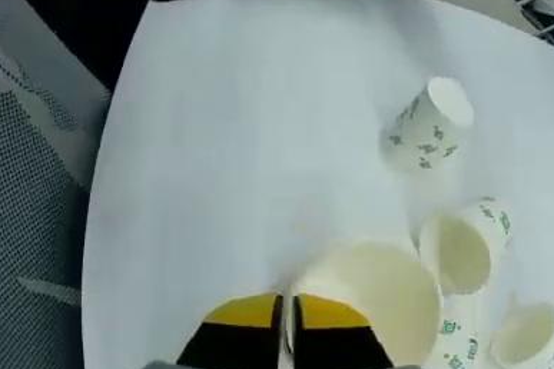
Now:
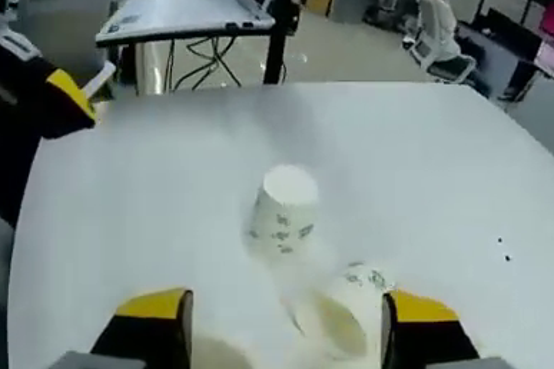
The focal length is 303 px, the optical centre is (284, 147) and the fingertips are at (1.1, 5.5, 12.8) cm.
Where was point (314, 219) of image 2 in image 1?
[459, 142]
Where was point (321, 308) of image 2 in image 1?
[443, 234]
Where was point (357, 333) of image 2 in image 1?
[478, 269]
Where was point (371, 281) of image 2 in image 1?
[501, 220]
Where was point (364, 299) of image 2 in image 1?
[495, 236]
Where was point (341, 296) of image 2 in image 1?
[479, 226]
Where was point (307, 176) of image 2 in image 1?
[465, 98]
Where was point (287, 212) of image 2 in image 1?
[444, 127]
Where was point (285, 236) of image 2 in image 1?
[432, 150]
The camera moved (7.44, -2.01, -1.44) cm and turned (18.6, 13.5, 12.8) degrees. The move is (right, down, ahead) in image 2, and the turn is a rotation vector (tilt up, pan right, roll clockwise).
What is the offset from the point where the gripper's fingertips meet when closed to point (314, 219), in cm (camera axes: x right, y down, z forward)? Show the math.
Match in image 1: (459, 142)
Lens distortion: too large to triangulate
Estimated depth ~ 27.4 cm
Right of the camera ~ 2.7 cm
Down from the camera ~ 6.7 cm
Offset = (right, down, depth) - fingertips = (2.7, 6.7, 27.4) - (1.1, 5.5, 12.8) = (1.6, 1.2, 14.6) cm
Is that point where the fingertips would close? no
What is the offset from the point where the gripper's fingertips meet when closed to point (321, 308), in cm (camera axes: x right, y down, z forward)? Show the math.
Match in image 1: (443, 234)
Lens distortion: too large to triangulate
Estimated depth ~ 23.1 cm
Right of the camera ~ 3.1 cm
Down from the camera ~ 13.7 cm
Offset = (right, down, depth) - fingertips = (3.1, 13.7, 23.1) - (1.1, 5.5, 12.8) = (2.0, 8.2, 10.3) cm
Is that point where the fingertips would close? no
